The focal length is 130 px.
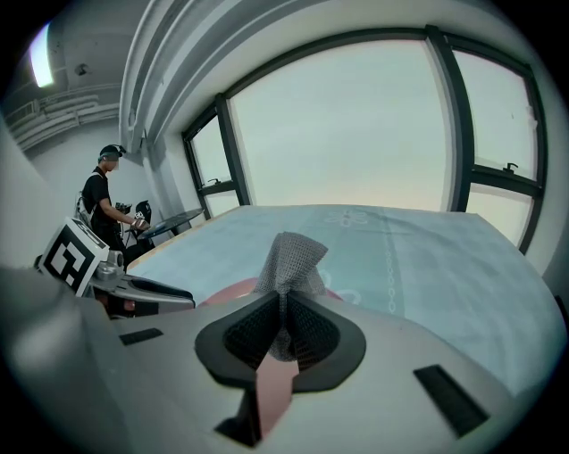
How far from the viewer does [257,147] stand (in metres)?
1.039

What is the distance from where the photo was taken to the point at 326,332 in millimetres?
62

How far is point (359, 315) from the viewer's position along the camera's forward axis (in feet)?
0.201

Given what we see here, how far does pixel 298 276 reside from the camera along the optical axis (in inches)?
4.00

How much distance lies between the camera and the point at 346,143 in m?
0.699

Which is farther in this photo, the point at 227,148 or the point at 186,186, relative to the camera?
the point at 186,186

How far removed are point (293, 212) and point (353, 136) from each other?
1.961 feet

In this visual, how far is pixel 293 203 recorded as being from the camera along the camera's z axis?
1.100 metres

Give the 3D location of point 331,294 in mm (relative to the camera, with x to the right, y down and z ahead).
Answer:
(66, 95, 172)

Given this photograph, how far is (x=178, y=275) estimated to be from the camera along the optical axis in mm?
311

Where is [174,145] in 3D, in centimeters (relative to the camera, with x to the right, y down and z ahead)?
(-152.3, -112.3, 137.4)

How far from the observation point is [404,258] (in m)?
0.230

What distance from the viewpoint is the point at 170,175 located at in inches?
58.65

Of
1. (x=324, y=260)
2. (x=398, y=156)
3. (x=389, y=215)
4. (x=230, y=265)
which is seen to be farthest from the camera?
(x=398, y=156)

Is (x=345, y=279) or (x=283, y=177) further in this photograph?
(x=283, y=177)

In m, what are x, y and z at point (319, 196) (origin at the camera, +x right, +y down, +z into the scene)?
(0.255, -0.222, 0.954)

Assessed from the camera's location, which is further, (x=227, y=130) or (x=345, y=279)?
(x=227, y=130)

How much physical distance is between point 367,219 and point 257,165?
102.2 centimetres

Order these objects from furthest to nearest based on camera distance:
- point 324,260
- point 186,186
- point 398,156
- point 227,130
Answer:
point 186,186 → point 227,130 → point 398,156 → point 324,260

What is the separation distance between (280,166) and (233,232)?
2.361 feet

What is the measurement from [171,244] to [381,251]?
2.643 feet

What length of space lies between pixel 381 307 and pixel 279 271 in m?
0.184

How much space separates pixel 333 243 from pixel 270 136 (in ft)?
3.264
